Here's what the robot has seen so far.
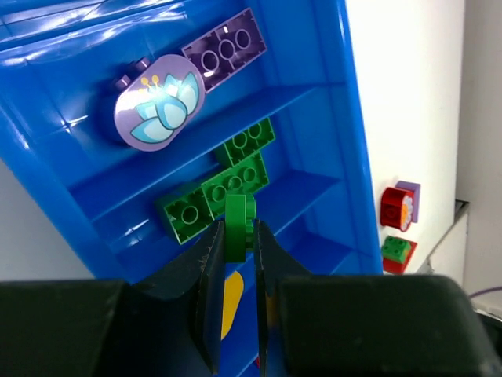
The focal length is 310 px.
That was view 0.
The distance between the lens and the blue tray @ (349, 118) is 22.5 centimeters.
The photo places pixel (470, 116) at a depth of 61.4 centimeters.
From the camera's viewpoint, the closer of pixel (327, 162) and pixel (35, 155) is pixel (35, 155).
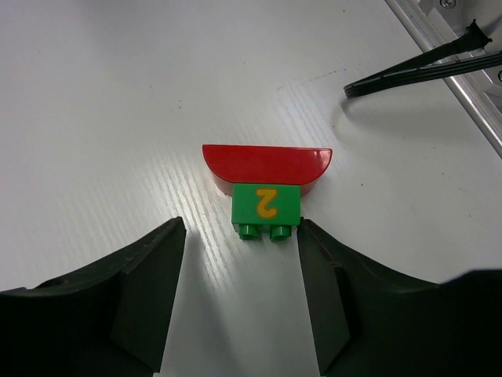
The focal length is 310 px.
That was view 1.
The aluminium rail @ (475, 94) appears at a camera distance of 18.8 centimeters.
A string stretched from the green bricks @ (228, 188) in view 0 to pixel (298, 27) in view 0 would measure 12.7 centimeters.
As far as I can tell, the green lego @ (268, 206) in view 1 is 14.2 centimeters from the camera.
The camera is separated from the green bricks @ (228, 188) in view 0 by 24.4 centimeters.
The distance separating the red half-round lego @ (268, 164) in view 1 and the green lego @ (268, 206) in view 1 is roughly 2.1 centimeters.
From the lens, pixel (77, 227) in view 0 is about 11.9 centimeters away.
